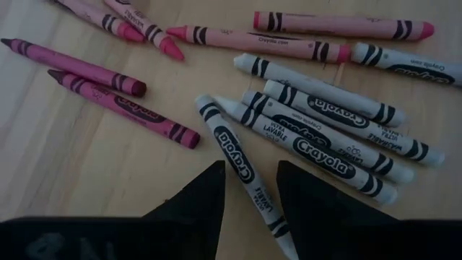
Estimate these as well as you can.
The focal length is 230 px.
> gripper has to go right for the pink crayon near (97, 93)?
No
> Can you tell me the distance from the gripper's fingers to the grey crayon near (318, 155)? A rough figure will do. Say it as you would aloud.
Three centimetres
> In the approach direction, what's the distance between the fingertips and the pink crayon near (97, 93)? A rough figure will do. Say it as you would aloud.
Two centimetres
